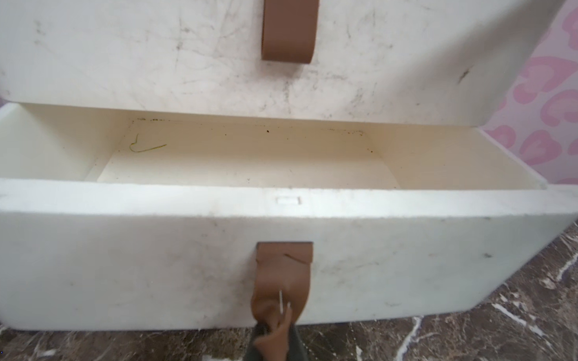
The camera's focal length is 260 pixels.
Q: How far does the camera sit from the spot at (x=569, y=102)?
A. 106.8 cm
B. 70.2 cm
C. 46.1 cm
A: C. 46.1 cm
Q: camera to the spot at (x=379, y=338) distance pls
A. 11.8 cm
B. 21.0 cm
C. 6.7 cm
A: B. 21.0 cm
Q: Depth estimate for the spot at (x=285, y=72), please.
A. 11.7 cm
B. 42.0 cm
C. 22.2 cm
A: A. 11.7 cm
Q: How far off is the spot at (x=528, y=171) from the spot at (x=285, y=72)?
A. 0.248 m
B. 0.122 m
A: B. 0.122 m
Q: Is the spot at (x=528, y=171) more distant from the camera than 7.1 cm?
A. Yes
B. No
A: A. Yes
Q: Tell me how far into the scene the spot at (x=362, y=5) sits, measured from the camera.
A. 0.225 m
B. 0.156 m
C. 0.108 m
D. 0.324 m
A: C. 0.108 m
